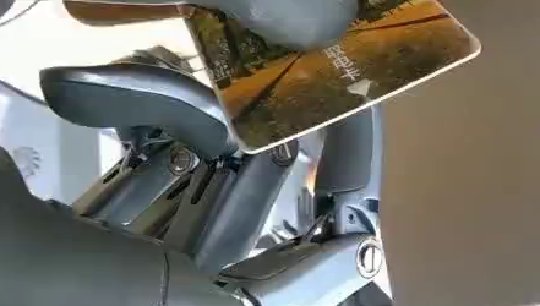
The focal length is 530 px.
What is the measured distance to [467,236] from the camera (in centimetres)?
23.6

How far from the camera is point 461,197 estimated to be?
0.247 m

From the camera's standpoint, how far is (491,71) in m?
0.276

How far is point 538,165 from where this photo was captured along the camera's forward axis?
9.51 inches

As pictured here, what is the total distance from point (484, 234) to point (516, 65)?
0.328 feet

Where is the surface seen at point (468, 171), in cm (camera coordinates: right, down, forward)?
(9.8, 0.9, 25.2)

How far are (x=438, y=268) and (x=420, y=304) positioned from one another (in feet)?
0.060

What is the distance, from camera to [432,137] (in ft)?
0.879

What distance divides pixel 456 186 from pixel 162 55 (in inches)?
11.32

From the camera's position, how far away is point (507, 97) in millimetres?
265

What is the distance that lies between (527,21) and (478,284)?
0.515 ft

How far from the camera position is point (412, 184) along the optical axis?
0.258 meters

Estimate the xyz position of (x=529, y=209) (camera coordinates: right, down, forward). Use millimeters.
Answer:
(120, 27, 233)

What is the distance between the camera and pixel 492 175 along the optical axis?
0.810 ft

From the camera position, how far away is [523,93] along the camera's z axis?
0.263 m

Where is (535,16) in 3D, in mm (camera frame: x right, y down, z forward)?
(152, -79, 285)
